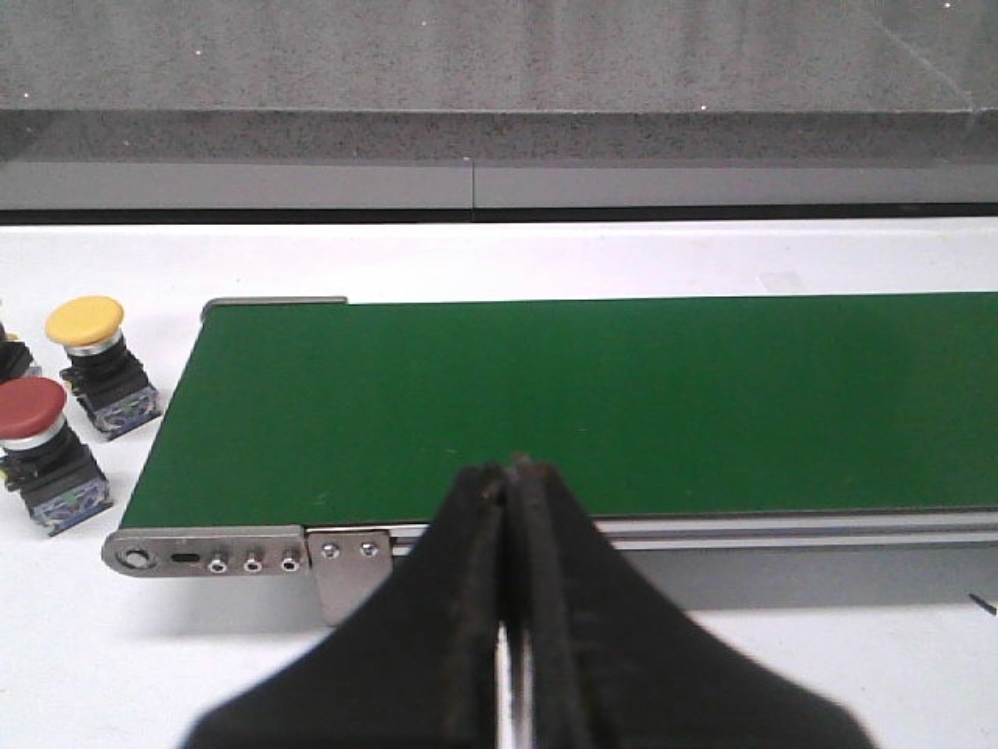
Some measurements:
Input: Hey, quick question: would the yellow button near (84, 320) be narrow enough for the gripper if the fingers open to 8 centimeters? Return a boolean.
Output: True
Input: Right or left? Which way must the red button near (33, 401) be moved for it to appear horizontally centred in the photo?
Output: Right.
